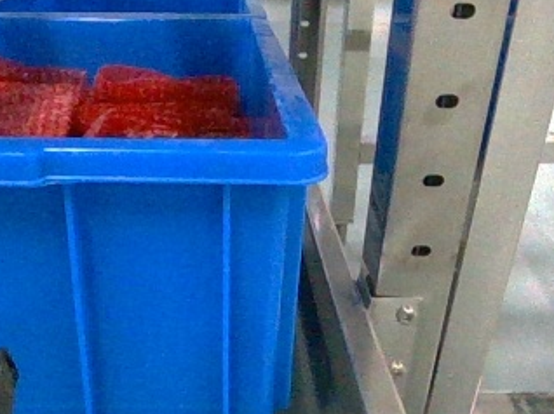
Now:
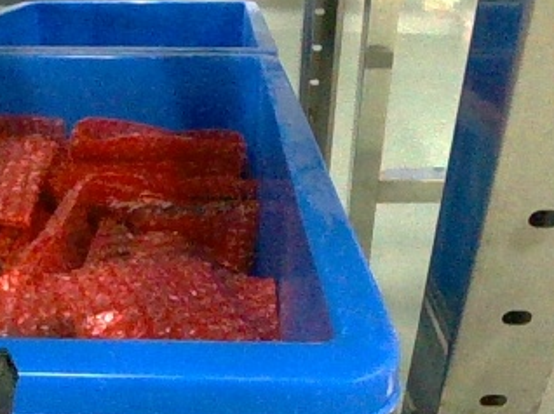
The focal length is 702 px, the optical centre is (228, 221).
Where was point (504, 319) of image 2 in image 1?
[424, 181]
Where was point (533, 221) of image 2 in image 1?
[439, 103]
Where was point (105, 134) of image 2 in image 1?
[123, 78]
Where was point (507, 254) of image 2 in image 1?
[422, 129]
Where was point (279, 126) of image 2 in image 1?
[263, 55]
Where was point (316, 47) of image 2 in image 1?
[303, 23]
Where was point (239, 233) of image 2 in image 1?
hidden
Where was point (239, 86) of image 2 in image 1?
[233, 43]
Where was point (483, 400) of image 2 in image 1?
[413, 251]
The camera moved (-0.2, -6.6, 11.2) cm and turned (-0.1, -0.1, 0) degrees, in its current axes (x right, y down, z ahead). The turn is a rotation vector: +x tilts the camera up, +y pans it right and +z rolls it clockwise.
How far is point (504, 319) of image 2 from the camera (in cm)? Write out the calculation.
Match in image 1: (424, 181)
Lens distortion: small
Corrected for the turn = (424, 181) rotated by (0.1, 0.1, 0) degrees = (425, 180)
Shift in y = 180 - 319 = -139 px
Pixels from centre = 180 - 221 = -41 px
Depth = (focal length · move down - pixels from centre · move ahead) / shift = (702 · (-6.6) - (-41) · 11.2) / (-139) = (-4633.2 - (-459.2)) / (-139) = -4174 / (-139) = 30.0 cm
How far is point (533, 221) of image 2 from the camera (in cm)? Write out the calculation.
Match in image 1: (439, 103)
Lens distortion: small
Corrected for the turn = (439, 103) rotated by (0.1, 0.1, 0) degrees = (440, 102)
Shift in y = 102 - 221 = -119 px
Pixels from centre = 102 - 221 = -119 px
Depth = (focal length · move down - pixels from centre · move ahead) / shift = (702 · (-6.6) - (-119) · 11.2) / (-119) = (-4633.2 - (-1332.8)) / (-119) = -3300.4 / (-119) = 27.7 cm
